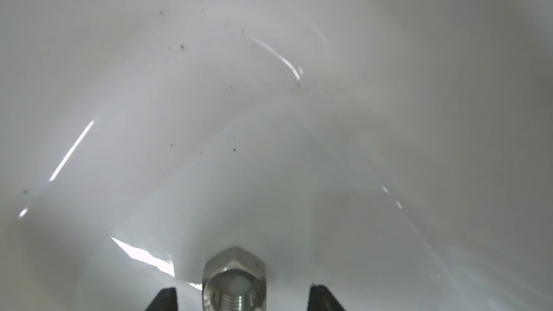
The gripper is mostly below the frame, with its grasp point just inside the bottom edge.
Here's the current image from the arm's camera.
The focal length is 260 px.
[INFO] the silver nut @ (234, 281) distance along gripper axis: 0.008 m
